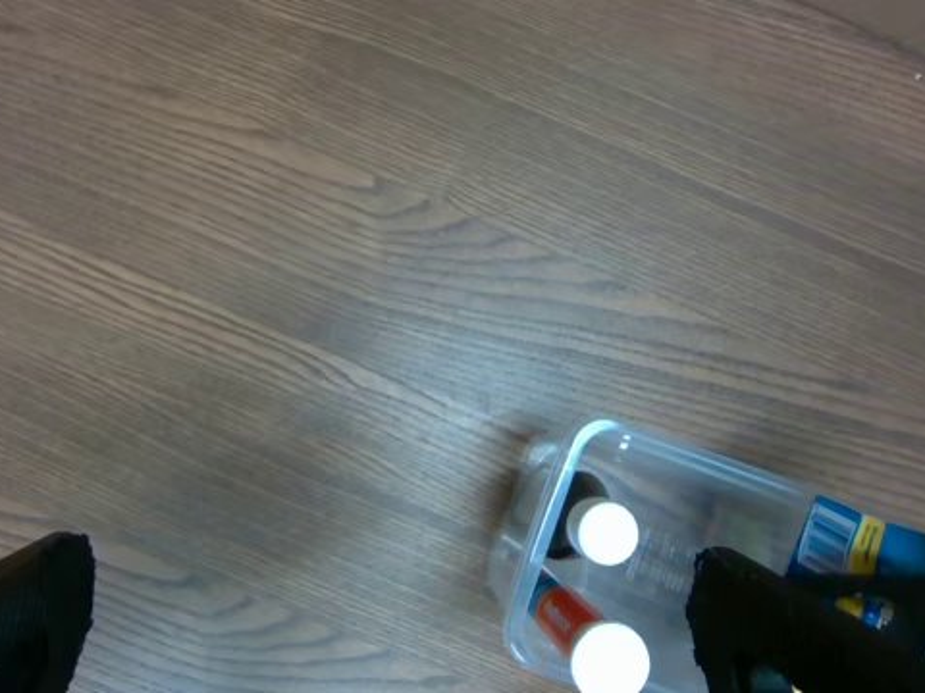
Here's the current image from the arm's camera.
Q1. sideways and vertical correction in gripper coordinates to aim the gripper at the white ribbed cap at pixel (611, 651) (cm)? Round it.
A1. right: 10, then down: 17

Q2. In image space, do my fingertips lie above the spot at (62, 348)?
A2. no

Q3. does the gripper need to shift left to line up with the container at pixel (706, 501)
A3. no

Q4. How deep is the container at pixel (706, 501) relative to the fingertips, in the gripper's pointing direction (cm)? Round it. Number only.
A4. 26

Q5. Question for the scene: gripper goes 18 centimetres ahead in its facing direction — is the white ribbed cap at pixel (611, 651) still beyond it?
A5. no

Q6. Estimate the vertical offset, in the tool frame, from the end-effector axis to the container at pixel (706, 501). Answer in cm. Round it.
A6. down: 21

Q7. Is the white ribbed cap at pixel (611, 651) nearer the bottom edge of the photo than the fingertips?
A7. yes

